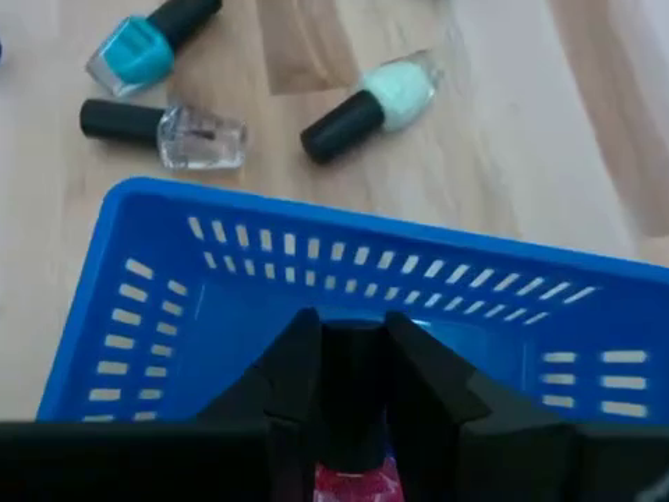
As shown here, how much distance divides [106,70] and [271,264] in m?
0.10

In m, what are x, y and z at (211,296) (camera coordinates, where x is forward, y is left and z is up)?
(0.160, 0.045, -0.016)

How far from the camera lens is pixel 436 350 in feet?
0.27

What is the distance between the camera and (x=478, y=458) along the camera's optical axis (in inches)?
2.20

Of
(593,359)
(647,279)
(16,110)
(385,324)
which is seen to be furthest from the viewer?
(16,110)

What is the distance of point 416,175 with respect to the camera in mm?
181

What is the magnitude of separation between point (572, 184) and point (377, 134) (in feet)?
0.26

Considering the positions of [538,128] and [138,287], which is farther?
[538,128]

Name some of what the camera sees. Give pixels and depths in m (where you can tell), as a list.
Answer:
- open blue basket [141,300]: 0.129 m
- tabletop [2,251]: 0.159 m
- pink nail polish bottle [353,487]

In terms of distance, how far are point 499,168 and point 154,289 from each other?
0.455ft

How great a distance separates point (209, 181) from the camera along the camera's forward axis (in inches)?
6.81

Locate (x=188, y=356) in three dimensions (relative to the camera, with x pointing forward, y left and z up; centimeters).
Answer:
(15.4, 5.1, -3.7)

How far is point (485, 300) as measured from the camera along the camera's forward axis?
0.15m

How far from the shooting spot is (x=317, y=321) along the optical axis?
0.320 ft

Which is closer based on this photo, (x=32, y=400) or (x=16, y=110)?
(x=32, y=400)

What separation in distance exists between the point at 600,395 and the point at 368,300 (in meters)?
0.07

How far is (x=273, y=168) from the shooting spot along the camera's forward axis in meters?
0.18

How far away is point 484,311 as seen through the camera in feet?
0.51
